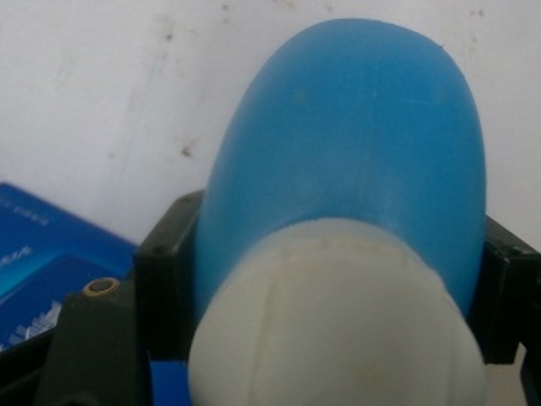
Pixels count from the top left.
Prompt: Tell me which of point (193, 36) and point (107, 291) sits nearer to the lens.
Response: Point (107, 291).

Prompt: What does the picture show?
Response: A blue bottle-like object with a rounded white top sits between black gripper jaws over a pale surface, with a blue printed item at the left.

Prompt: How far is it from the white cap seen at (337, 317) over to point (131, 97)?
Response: 9.7 inches.

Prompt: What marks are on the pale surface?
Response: small dark specks

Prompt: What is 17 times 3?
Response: 51

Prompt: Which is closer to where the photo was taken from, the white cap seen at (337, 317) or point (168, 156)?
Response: The white cap seen at (337, 317).

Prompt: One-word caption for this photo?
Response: Gripping

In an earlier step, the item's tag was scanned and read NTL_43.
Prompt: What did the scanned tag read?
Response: NTL_43

